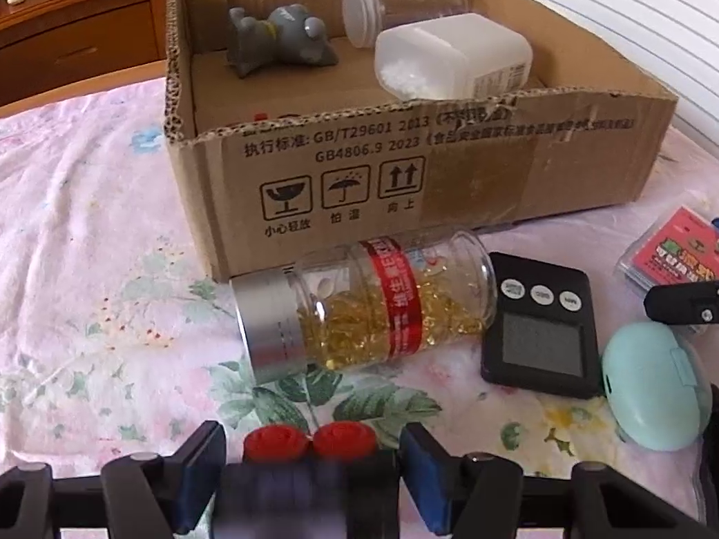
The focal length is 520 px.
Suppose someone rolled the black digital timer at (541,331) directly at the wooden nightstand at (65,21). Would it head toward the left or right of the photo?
left
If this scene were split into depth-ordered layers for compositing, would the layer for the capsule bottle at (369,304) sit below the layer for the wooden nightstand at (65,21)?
no
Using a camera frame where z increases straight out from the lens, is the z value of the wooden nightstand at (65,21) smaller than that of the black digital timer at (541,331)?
no
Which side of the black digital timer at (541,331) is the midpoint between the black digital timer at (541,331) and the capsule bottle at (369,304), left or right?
left
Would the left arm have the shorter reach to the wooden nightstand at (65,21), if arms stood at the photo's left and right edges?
yes
